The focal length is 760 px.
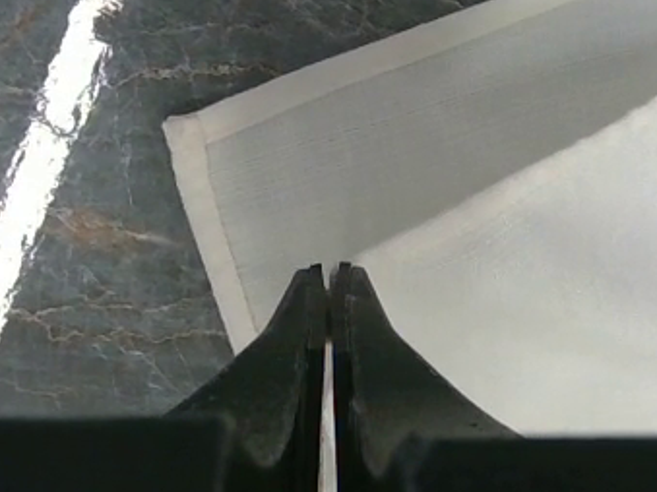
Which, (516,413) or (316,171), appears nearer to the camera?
(316,171)

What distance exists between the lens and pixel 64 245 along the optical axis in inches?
8.66

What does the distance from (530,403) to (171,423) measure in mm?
239

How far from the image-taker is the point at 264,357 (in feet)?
0.33

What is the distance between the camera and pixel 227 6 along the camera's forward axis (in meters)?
0.20

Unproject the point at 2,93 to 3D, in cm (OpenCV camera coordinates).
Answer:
(-8.7, -4.1, 20.1)

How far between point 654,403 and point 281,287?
0.14 metres

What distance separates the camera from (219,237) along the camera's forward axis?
0.22 meters

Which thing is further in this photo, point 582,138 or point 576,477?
point 582,138

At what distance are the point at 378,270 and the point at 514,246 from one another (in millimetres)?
43

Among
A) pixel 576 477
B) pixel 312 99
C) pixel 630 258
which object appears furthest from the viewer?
pixel 630 258

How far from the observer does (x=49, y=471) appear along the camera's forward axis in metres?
0.03

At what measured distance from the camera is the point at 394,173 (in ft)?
0.70

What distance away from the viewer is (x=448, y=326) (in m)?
0.24

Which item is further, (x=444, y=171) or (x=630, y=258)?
(x=630, y=258)

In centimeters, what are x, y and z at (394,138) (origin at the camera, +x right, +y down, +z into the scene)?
(1.9, -3.0, 21.2)

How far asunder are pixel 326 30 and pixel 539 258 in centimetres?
9.5

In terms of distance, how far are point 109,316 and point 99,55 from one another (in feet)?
0.26

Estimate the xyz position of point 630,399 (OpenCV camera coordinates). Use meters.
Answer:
(0.105, 0.053, 0.267)

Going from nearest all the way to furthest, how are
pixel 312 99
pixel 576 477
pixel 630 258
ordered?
1. pixel 576 477
2. pixel 312 99
3. pixel 630 258

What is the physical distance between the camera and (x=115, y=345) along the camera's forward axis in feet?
0.77

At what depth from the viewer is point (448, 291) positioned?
0.757ft

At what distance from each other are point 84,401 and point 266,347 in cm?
15.8
